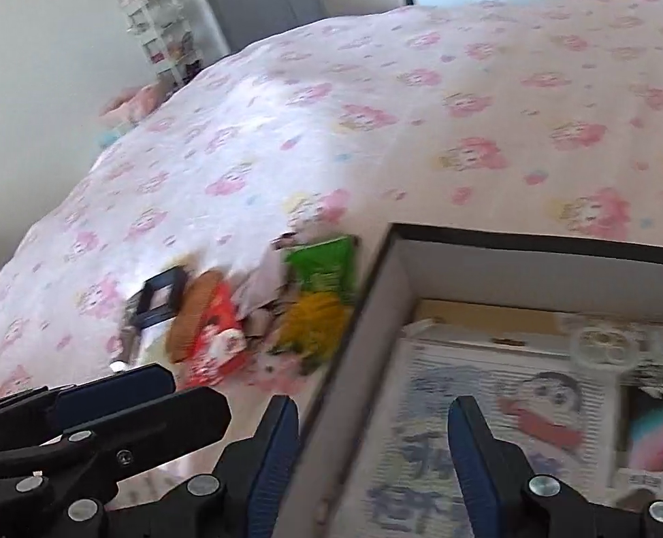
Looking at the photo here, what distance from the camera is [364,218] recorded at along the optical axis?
1.599 ft

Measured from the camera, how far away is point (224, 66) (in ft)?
4.015

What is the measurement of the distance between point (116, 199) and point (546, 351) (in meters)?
0.838

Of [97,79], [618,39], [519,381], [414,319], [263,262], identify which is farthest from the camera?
[97,79]

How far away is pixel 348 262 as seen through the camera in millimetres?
420

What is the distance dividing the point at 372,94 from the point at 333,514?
663mm

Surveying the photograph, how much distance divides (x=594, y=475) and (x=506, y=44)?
2.777 feet

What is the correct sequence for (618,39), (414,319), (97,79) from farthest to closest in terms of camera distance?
(97,79) → (618,39) → (414,319)

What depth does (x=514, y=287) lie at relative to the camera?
31.9cm

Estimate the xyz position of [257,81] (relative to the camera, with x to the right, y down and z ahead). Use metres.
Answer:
(-0.175, -0.429, 0.889)

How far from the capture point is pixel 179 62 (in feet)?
7.588

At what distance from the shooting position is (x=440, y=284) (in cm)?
35.2

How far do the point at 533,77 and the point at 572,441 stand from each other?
0.650m

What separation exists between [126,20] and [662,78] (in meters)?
2.687

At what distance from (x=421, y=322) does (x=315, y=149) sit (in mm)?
367

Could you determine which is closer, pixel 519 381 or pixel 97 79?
pixel 519 381

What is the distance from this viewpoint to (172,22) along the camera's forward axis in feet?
7.256

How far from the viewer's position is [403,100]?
0.677 m

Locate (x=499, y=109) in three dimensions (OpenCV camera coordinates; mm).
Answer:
(255, -252, 584)

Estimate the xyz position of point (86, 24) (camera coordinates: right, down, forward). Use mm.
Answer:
(-1453, -1428, 1833)

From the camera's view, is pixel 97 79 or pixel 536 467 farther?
pixel 97 79

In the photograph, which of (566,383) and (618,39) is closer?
(566,383)

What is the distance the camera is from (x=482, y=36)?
2.623 feet
